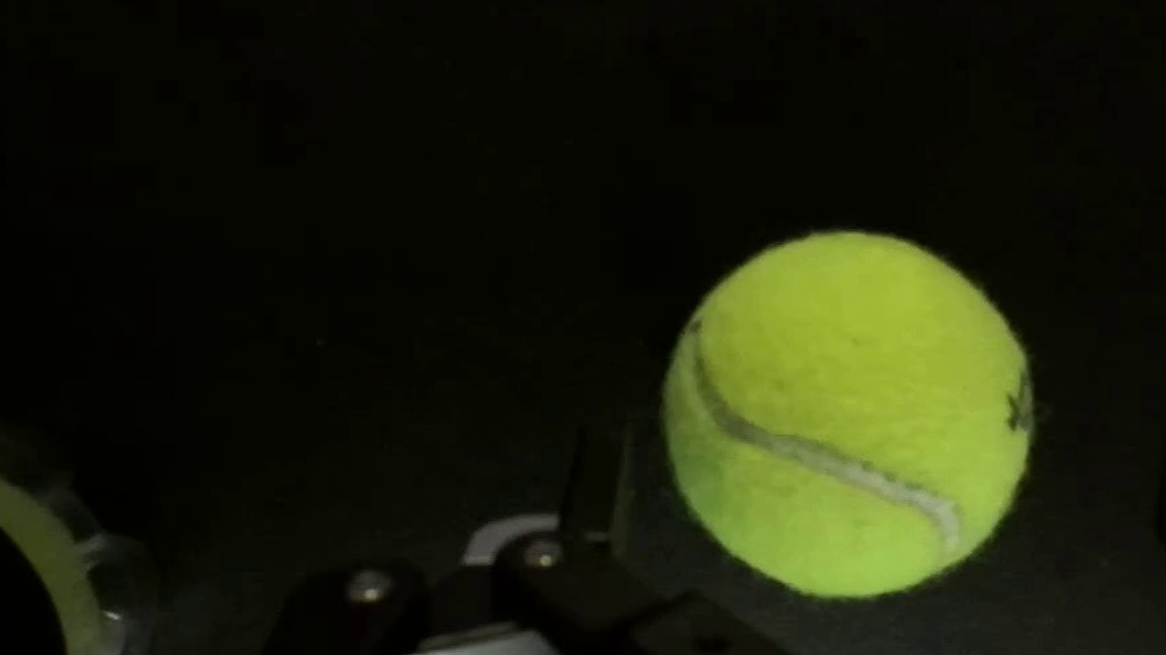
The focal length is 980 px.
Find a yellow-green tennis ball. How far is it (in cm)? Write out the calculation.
Pixel: (847, 380)
Edge pixels: (694, 316), (1003, 513)
Apparent span = √((1003 − 694)² + (513 − 316)²) = 366 px
Actual span ≈ 6.3 cm
Depth = focal length × actual span ÷ apparent span = 980 × 6.3 ÷ 366 = 16.9 cm
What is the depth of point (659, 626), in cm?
9.4
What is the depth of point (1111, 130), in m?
0.22
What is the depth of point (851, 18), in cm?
21.1
